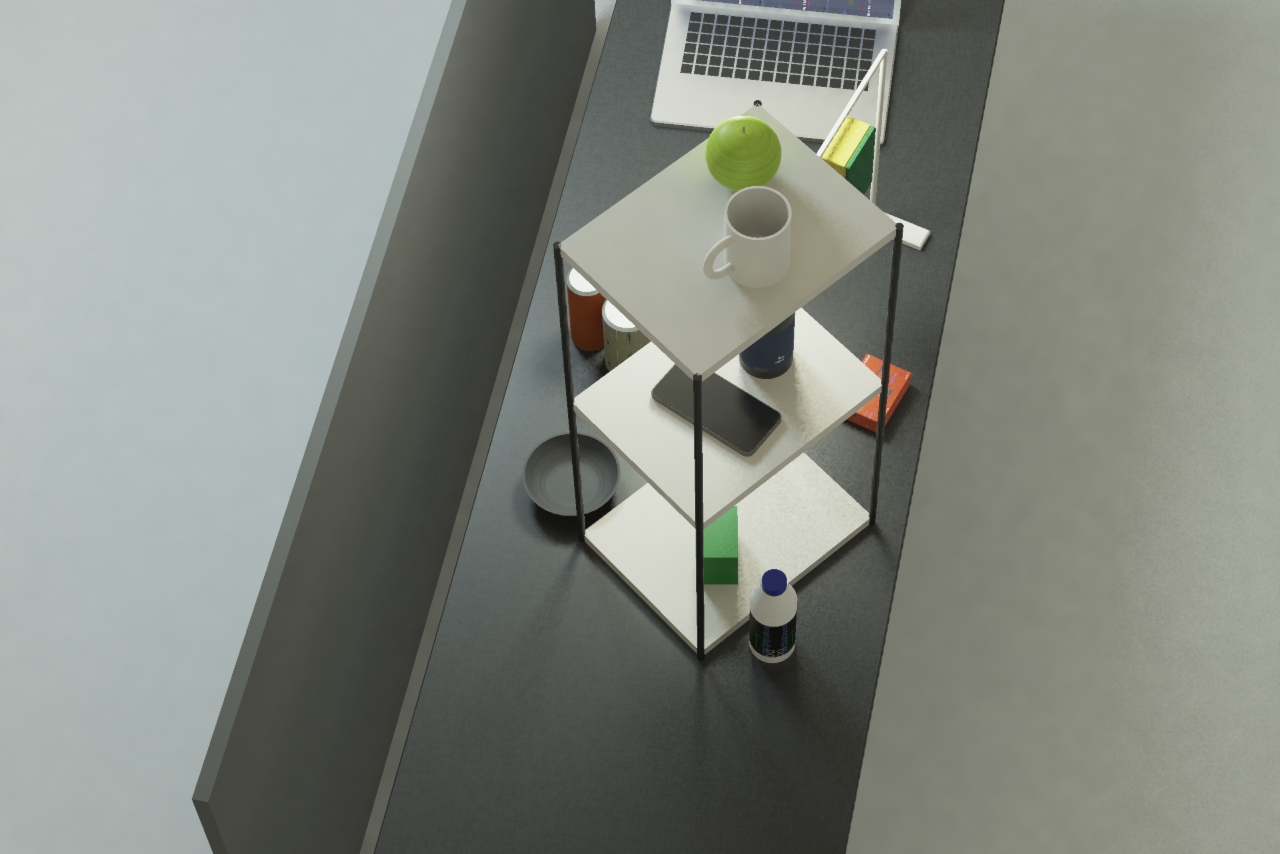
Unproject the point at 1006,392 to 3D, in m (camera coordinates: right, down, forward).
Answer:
(0.589, -0.055, 4.392)

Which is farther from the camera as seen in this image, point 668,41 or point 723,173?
point 668,41

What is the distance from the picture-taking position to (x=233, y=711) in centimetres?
318.7

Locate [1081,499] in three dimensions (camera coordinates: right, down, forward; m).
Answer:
(0.692, 0.114, 4.283)

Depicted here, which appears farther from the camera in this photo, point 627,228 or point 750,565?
point 750,565

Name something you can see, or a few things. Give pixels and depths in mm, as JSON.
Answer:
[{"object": "bottle", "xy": [773, 618], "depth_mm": 3242}, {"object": "mug", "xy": [753, 238], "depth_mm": 2797}]

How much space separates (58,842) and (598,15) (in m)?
1.753

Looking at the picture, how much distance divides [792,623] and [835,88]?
88.3 centimetres

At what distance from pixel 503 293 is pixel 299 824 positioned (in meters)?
1.099

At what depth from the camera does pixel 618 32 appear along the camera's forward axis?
12.715ft

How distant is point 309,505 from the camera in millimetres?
3361

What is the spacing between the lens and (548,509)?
3.425m

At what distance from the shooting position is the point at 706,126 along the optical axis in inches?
148.34

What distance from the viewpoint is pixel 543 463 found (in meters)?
3.484

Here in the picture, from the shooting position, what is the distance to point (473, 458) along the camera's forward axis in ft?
14.274

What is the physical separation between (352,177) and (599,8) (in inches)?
21.93

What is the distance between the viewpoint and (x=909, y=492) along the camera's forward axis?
11.355ft
